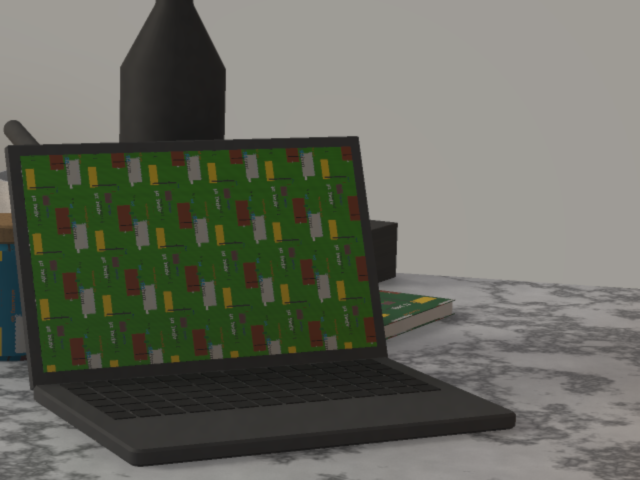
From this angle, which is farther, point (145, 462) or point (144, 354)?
point (144, 354)

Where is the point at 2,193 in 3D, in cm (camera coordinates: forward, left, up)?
(203.6, 31.0, 4.5)

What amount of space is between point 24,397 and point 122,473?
221mm

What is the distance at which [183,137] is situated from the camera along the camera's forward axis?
1.702 m

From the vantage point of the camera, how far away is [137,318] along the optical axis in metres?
1.593

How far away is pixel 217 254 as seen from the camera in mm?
1633

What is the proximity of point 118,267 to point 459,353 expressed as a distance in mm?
327

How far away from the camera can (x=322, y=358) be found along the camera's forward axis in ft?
5.434

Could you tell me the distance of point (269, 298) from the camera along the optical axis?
5.398ft

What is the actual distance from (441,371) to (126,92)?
0.345 m

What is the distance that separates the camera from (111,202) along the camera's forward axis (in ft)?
5.256

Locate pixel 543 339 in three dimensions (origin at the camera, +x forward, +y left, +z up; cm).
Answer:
(182.8, -19.6, -8.7)

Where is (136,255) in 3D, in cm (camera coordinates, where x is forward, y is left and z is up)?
(160.3, 14.1, -1.2)

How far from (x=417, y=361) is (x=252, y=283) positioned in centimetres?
17.1

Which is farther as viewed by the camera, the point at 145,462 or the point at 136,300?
the point at 136,300

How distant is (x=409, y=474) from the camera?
138.1cm

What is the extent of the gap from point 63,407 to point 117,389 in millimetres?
59

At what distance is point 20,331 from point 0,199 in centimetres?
39.4

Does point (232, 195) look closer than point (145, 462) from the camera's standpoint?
No

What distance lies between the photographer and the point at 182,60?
1.696 meters

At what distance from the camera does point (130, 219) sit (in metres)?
1.606
